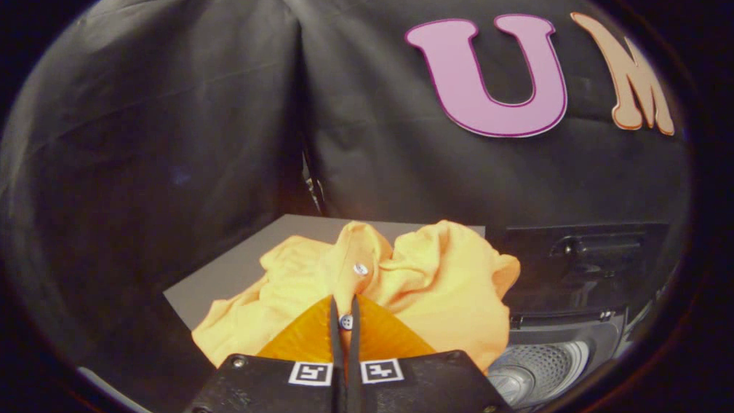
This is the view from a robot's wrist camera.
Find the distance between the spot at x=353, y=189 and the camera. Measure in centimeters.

62.3 centimeters

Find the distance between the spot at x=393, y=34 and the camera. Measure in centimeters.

36.5 centimeters

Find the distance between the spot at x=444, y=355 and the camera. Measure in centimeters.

6.9 centimeters

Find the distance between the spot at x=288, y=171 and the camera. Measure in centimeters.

53.2 centimeters

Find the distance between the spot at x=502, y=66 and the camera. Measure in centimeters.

30.5 centimeters

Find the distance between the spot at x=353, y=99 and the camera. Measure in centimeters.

49.2 centimeters

